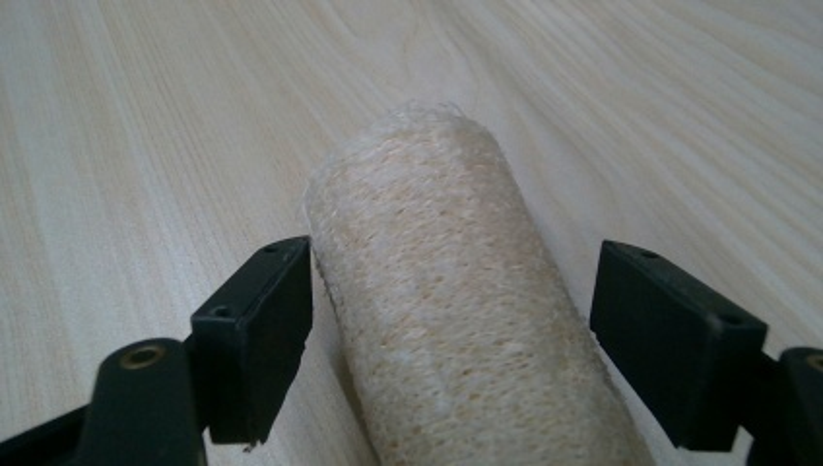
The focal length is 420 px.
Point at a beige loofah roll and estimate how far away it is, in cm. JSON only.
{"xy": [488, 393], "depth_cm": 6.5}
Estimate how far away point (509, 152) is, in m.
0.141
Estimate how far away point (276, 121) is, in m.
0.148
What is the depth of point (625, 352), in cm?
8.3
